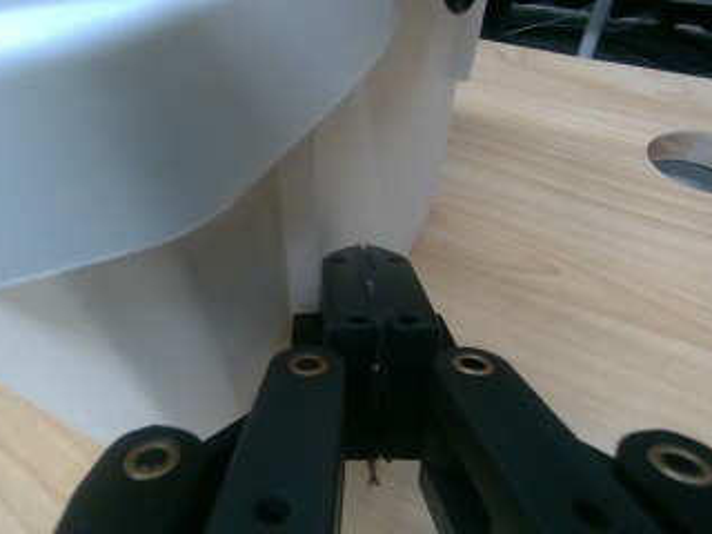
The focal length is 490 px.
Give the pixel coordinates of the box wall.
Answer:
(332, 188)

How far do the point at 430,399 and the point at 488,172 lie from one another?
180 millimetres

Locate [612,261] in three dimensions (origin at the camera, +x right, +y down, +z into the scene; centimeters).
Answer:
(9.9, -0.2, 19.7)

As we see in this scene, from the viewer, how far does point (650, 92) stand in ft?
0.94

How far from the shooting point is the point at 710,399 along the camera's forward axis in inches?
6.23

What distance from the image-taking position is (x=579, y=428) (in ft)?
0.50

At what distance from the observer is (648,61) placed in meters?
1.52

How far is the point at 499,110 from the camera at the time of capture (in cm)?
27.5

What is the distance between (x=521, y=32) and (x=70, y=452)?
5.781ft

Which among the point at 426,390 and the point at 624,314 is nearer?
the point at 426,390

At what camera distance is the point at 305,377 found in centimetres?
6.9

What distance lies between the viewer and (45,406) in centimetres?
14.6

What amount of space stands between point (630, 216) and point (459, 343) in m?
0.10

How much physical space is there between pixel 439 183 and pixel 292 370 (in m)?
0.17

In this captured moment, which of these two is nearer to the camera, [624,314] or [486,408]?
[486,408]

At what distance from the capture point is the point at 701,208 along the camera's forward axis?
21.9 cm

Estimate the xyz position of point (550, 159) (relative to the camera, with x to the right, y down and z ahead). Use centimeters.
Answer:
(9.4, -5.2, 24.3)
